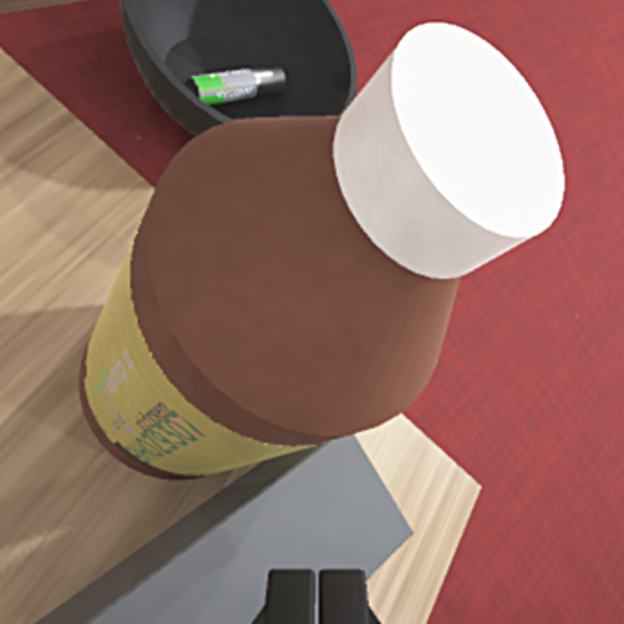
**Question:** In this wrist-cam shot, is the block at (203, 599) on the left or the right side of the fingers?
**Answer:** Left

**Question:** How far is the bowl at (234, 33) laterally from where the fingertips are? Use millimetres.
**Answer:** Left: 36 millimetres

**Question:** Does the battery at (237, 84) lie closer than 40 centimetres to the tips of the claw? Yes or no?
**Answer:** Yes

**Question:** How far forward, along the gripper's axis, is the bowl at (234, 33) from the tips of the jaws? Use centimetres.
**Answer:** 18.1 centimetres

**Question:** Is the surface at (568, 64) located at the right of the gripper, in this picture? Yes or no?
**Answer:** Yes

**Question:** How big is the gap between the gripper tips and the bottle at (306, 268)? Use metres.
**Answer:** 0.074 metres

